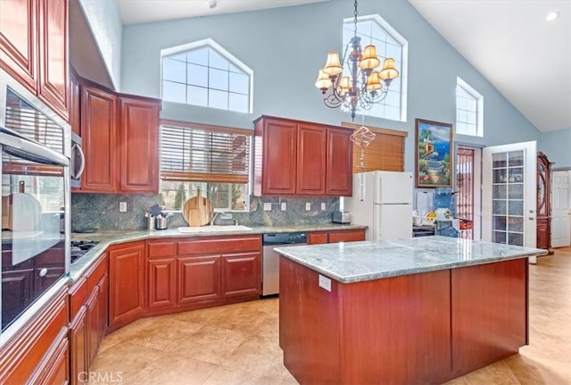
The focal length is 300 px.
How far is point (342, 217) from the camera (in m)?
4.631
